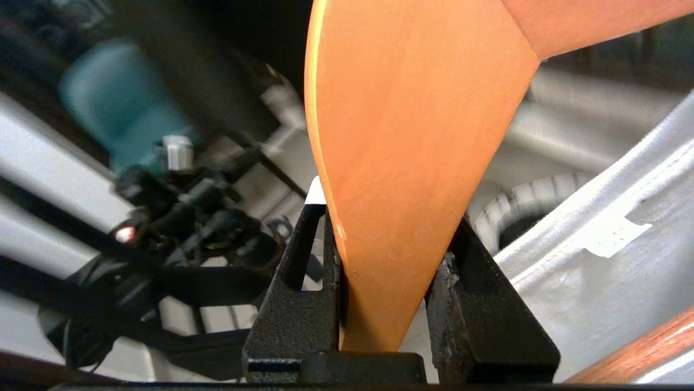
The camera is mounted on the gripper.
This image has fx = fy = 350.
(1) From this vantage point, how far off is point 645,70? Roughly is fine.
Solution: roughly 77 centimetres
